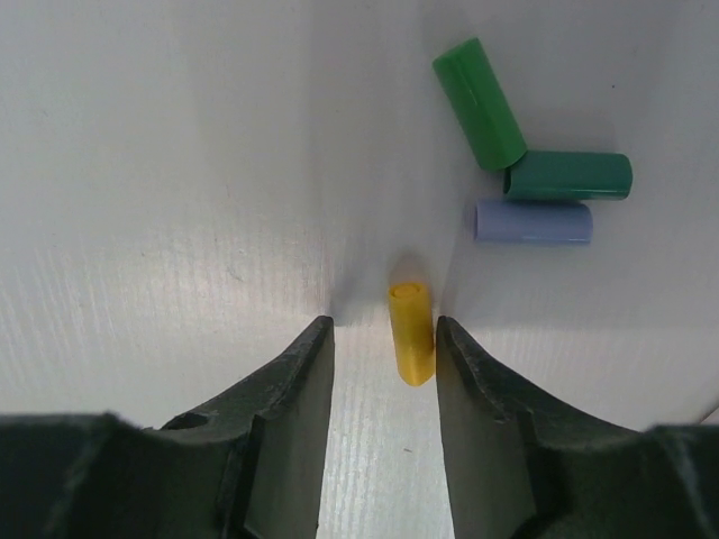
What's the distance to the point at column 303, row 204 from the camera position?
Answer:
It's about 13.9 centimeters away.
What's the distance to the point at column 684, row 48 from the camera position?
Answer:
It's about 10.8 centimeters away.
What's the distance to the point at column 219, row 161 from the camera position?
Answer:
It's about 13.7 centimeters away.
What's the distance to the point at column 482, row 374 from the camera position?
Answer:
It's about 9.6 centimeters away.
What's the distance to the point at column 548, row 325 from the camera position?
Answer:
It's about 14.4 centimeters away.
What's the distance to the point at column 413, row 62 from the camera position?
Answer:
It's about 11.9 centimeters away.
